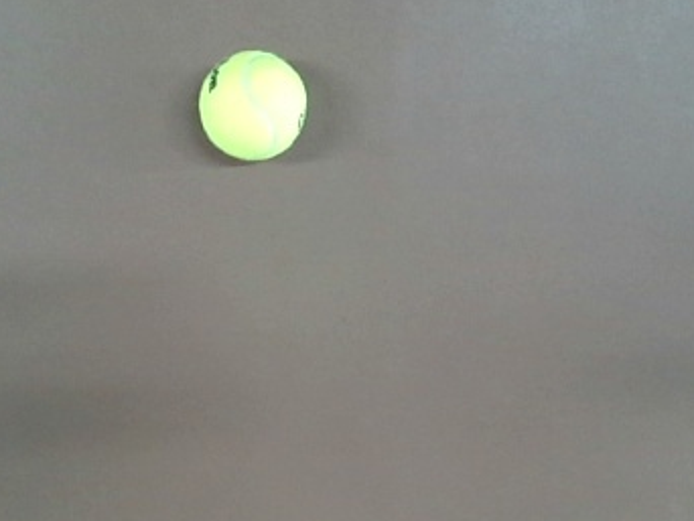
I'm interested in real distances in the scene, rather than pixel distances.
### What's the distance between point (402, 341) and point (672, 140)? Tell me briefly.
The distance from point (402, 341) to point (672, 140) is 9.2 inches.

### how far point (601, 165) from point (337, 41)
Tell me briefly.
The straight-line distance between point (601, 165) and point (337, 41) is 7.9 inches.

### In this picture, how far from the camera is point (601, 165)? Tell me briefly.
Point (601, 165) has a depth from the camera of 21.9 inches.

### distance from camera to point (532, 497)? Answer in a sentence.
From the viewpoint of this photo, point (532, 497) is 23.5 inches away.

### the depth at point (644, 380)? Answer in a sentence.
The distance from the camera to point (644, 380) comes out to 23.1 inches.

